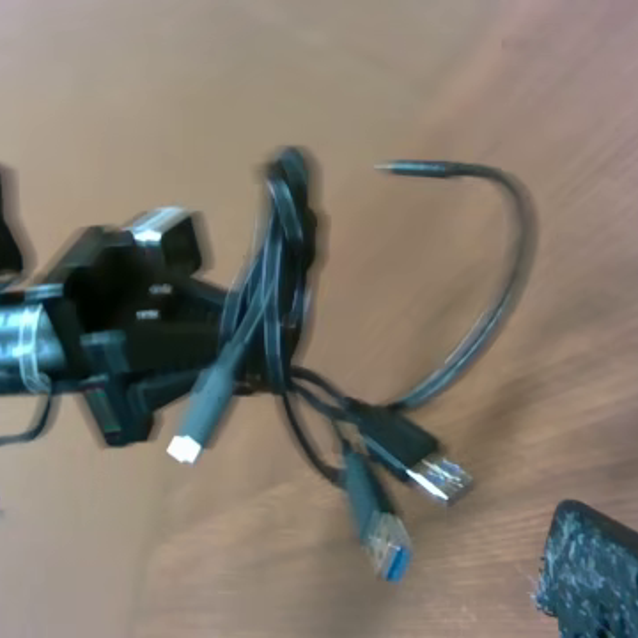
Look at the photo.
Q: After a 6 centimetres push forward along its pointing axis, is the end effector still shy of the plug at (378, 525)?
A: no
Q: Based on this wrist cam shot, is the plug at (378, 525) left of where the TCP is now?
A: no
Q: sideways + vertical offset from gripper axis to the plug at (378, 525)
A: right 2.7 centimetres, down 3.8 centimetres
